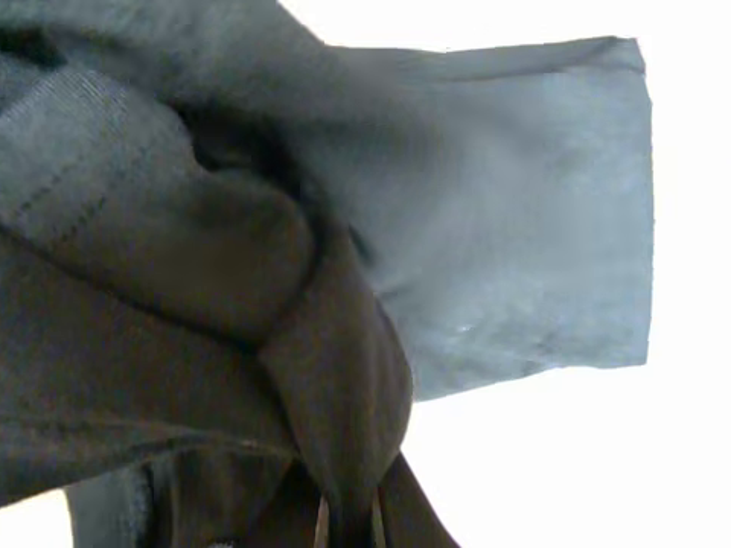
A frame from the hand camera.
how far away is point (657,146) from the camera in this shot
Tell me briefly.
26.5cm from the camera.
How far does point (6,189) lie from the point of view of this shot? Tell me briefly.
Roughly 14.4cm.
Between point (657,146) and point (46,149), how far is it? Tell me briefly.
Straight line: 28.1cm.
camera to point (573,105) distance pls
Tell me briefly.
Roughly 25.3cm.
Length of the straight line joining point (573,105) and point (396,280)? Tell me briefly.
Just about 12.7cm.
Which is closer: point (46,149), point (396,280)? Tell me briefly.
Point (46,149) is nearer the lens.
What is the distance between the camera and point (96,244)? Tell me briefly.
15.4cm.
